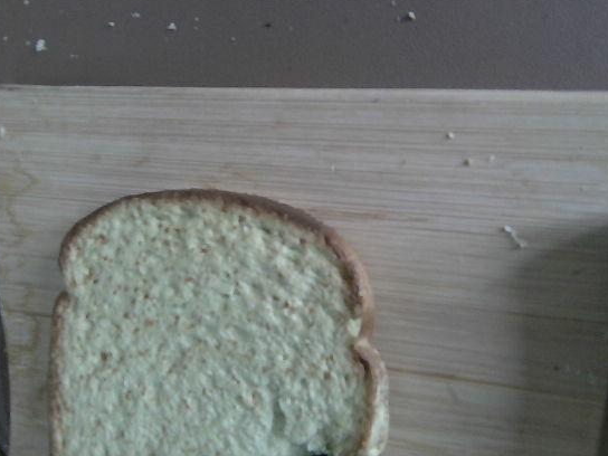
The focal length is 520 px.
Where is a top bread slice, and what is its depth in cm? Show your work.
Pixel: (214, 351)
Edge pixels: (54, 332), (371, 332)
Apparent size = 371 - 54 = 317 px
Real size ≈ 10.4 cm
Depth = focal length * real size / apparent size = 520 * 10.4 / 317 = 17.1 cm
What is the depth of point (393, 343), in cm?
16.2
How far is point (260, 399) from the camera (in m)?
0.157
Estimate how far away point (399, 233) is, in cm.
15.9
